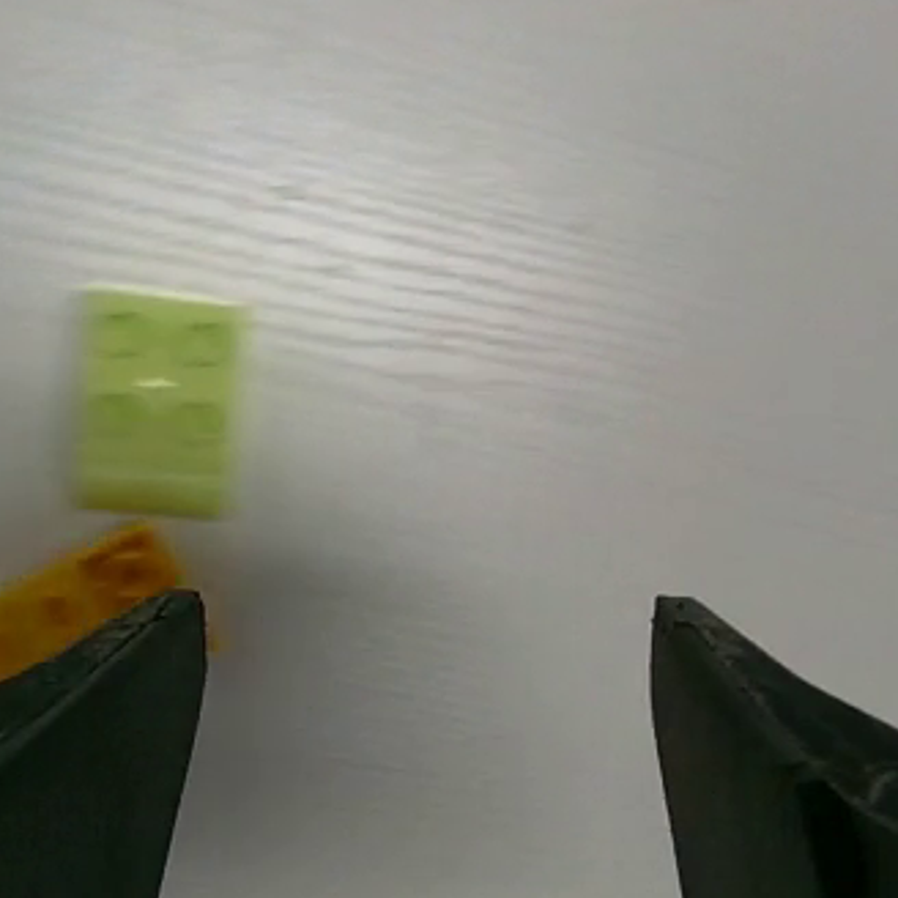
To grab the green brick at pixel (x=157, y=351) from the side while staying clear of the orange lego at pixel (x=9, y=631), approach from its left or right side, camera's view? right
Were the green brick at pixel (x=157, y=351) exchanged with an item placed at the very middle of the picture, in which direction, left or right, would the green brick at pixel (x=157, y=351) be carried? right
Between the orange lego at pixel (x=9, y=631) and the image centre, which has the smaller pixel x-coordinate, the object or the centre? the object
